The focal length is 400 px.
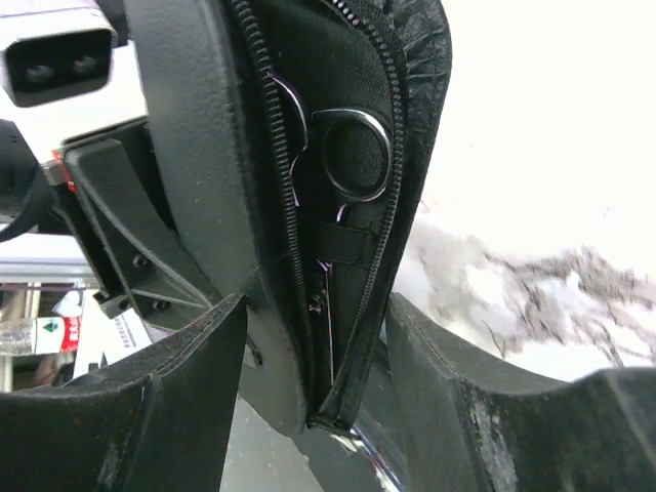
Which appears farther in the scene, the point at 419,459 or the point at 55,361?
the point at 55,361

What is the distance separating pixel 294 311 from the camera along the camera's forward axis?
139mm

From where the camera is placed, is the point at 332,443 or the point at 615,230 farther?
the point at 332,443

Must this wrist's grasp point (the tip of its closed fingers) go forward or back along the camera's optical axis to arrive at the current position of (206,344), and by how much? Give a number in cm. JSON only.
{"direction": "back", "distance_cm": 5.2}

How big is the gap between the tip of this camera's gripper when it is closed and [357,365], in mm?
29

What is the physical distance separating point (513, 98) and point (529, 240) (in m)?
0.074

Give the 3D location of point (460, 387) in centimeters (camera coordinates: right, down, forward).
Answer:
(2.0, 2.2, 6.2)

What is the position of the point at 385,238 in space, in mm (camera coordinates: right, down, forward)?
(16, -3, 117)

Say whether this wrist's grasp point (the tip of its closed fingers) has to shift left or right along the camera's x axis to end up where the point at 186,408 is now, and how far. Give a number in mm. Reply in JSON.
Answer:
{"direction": "left", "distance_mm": 24}

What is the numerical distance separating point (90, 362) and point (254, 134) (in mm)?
700

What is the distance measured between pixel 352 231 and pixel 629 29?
6.20 inches

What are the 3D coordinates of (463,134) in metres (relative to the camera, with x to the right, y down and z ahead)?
(0.076, -0.065, 0.228)

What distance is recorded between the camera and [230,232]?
0.133 metres

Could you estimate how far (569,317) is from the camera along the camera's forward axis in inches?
7.17

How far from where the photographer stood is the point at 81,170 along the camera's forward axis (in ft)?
0.557

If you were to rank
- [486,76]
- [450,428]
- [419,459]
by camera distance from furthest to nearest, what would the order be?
[486,76] > [419,459] > [450,428]

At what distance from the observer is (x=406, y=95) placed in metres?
0.097

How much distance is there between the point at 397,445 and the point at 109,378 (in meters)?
0.224

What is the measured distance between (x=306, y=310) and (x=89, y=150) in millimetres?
118

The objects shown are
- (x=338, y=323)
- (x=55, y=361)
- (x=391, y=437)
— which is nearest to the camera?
(x=338, y=323)

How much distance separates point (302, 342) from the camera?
149 mm

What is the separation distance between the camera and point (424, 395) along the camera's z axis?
8.2cm

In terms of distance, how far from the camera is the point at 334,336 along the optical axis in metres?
0.149

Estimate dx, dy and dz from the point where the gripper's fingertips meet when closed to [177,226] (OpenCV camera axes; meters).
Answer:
(-0.063, -0.030, 0.031)

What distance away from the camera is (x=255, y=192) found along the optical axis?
112mm

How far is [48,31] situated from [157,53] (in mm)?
66
